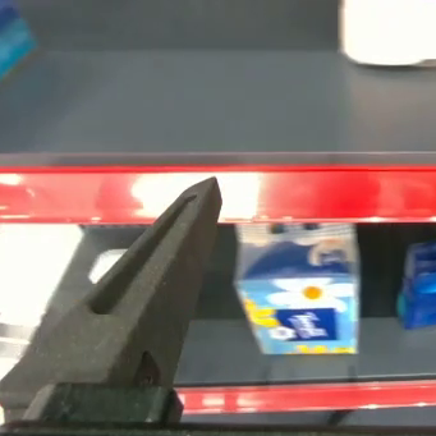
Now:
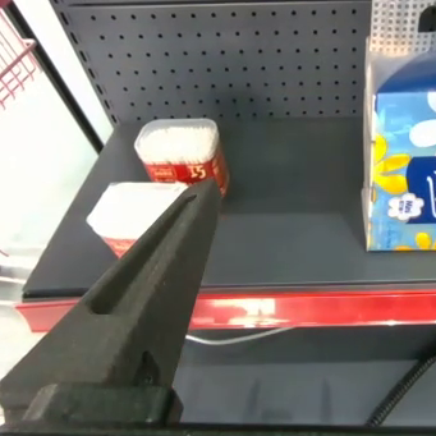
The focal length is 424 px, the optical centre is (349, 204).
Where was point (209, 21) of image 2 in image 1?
hidden
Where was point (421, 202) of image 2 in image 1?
[291, 330]
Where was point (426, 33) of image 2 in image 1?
[276, 234]
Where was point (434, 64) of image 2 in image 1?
[279, 257]
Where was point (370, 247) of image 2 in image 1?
[265, 352]
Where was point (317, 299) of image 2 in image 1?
[223, 393]
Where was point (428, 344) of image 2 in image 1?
hidden
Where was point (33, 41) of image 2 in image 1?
hidden
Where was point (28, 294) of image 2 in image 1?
hidden
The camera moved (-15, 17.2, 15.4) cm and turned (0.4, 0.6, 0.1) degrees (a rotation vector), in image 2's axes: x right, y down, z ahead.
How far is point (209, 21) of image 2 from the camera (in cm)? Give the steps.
Match in image 1: hidden, so can't triangulate
Depth by eye ≈ 51.8 cm
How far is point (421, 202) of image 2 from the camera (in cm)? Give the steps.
Match in image 1: (291, 330)
Lens distortion: small
Without the rotation = (291, 330) rotated by (-0.4, -0.6, -0.1) degrees = (287, 334)
Shift in x = 287 - 421 = -134 px
Pixels from centre = 287 - 349 = -62 px
Depth = (focal length × move right - pixels from centre × move ahead) / shift = (424 × (-15) - (-62) × 15.4) / (-134) = (-6360 - (-954.8)) / (-134) = -5405.2 / (-134) = 40.3 cm
